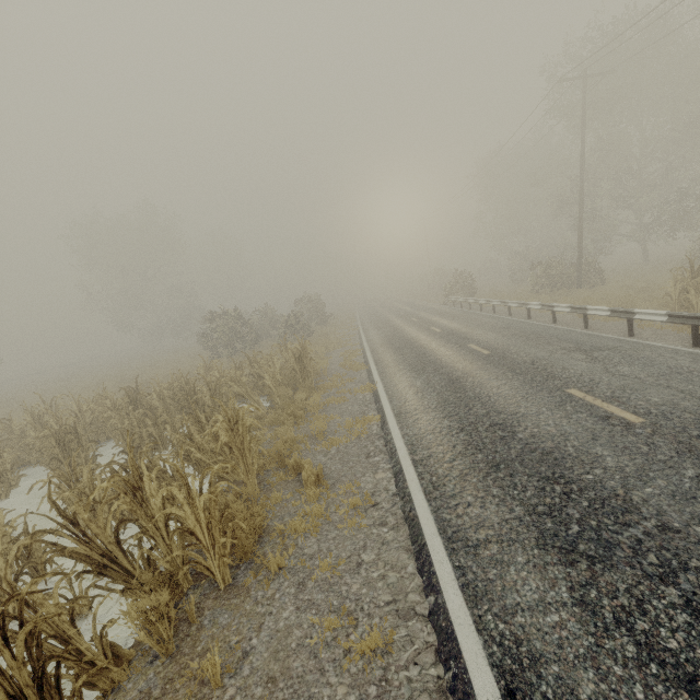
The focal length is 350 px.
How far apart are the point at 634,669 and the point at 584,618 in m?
0.41

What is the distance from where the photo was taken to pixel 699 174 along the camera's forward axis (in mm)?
23250

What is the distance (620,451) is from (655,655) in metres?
2.88

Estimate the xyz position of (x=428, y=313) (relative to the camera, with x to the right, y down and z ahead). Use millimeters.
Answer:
(5691, -2666, 25469)

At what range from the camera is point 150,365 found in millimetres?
28562

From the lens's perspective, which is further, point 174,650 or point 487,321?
point 487,321

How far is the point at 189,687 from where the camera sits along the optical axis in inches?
124

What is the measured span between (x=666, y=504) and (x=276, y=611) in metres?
4.32

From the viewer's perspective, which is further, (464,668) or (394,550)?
(394,550)

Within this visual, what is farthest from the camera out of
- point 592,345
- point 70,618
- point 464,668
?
point 592,345

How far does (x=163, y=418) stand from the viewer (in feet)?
33.0

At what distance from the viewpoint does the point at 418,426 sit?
7.13 meters

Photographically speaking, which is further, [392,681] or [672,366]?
[672,366]

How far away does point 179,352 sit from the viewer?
111 ft

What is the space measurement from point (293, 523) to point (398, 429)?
3053 mm

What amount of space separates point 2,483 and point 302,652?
35.3 ft

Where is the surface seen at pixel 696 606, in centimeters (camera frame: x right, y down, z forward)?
(269, 199, 272)

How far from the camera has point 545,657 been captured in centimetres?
264

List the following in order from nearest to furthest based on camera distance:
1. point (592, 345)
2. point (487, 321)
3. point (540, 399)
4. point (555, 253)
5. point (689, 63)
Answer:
1. point (540, 399)
2. point (592, 345)
3. point (487, 321)
4. point (689, 63)
5. point (555, 253)
